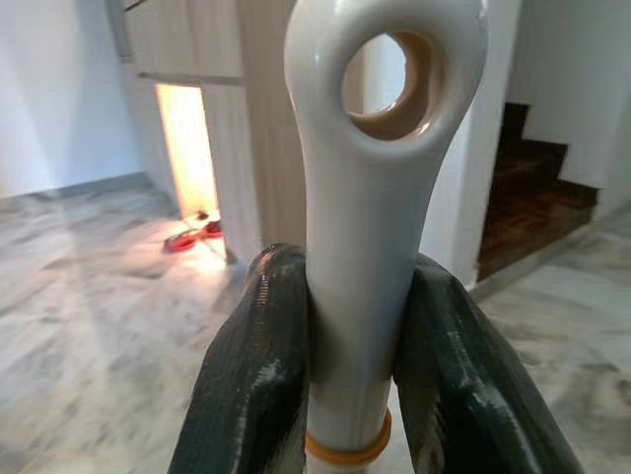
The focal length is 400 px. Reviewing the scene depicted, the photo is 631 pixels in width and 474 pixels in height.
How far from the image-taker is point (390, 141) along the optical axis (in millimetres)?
66

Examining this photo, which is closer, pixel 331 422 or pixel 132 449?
pixel 331 422

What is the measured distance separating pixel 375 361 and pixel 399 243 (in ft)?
0.08

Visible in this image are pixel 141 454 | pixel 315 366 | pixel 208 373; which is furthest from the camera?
pixel 141 454

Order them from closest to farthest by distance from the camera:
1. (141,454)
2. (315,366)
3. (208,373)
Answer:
(208,373) < (315,366) < (141,454)

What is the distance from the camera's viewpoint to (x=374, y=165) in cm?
6.3

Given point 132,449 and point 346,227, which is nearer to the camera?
point 346,227

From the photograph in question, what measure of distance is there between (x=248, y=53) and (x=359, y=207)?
108.8 centimetres

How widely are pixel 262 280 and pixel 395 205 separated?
0.03 metres

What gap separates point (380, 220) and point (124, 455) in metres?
1.06

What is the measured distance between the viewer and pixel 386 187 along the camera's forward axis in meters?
0.06

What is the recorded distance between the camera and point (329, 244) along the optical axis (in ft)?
0.23

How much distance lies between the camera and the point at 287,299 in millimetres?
64

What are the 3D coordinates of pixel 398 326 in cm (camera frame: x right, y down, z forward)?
(1.5, 1.8, 7.7)

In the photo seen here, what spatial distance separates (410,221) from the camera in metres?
0.07

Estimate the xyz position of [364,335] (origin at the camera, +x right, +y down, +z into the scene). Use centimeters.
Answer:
(0.8, 1.8, 7.3)

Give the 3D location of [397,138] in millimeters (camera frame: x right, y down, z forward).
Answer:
(13, -16, 65)

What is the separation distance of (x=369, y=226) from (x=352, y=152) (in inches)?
0.49

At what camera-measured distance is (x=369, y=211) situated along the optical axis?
65 millimetres

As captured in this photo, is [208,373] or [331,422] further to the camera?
[331,422]

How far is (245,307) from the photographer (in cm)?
6.8

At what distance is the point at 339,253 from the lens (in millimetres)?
69
